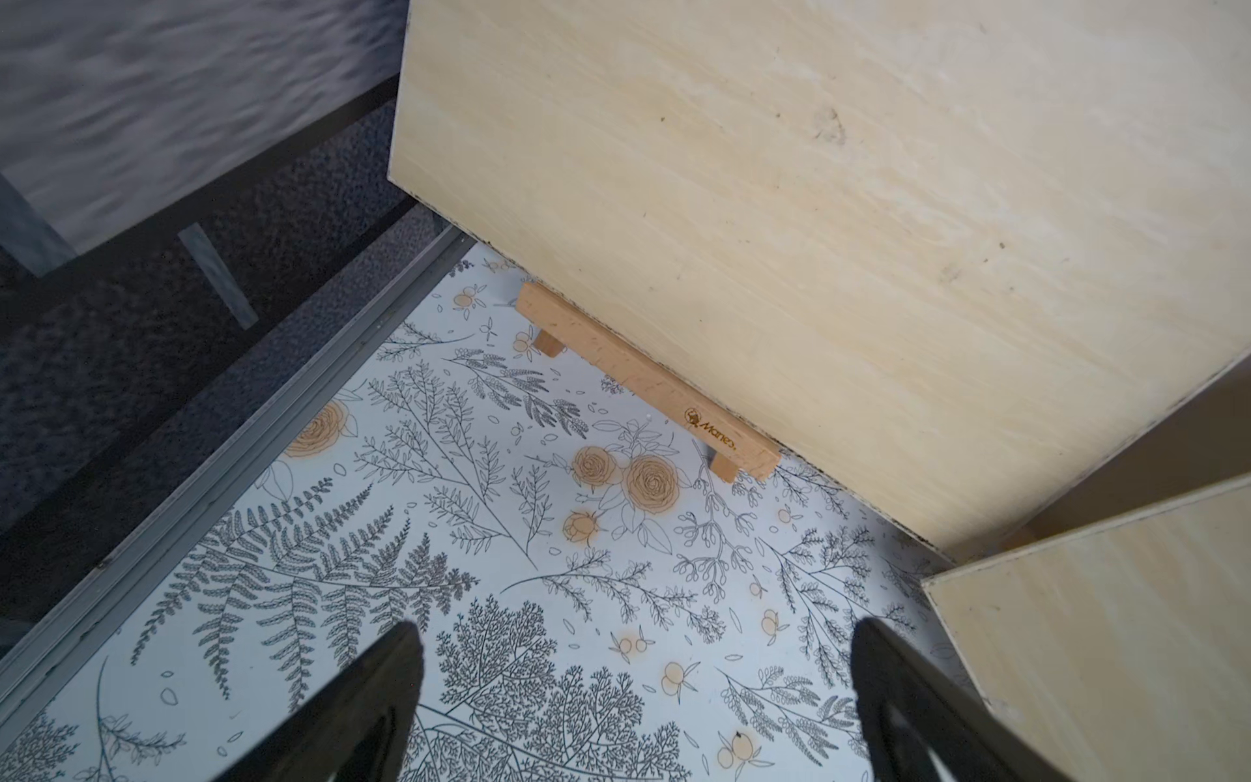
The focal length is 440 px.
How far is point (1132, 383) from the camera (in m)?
0.201
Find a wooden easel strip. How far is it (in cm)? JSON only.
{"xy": [749, 449], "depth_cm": 26.6}
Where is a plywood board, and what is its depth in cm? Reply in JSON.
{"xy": [905, 216], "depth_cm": 21.0}
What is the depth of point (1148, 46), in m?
0.165
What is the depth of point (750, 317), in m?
0.254
